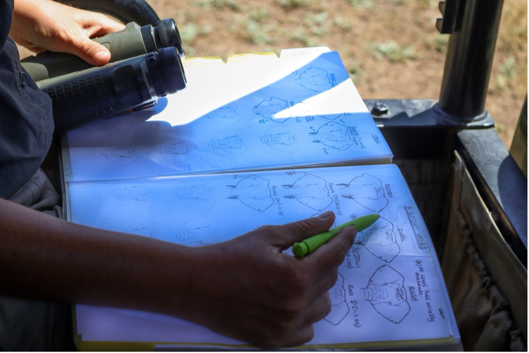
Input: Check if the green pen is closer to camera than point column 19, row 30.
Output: Yes
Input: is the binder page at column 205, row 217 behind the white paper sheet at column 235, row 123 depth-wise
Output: No
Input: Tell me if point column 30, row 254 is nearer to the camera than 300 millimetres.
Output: No
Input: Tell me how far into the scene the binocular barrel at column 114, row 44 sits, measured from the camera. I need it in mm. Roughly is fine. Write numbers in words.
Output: Seven hundred forty-three millimetres
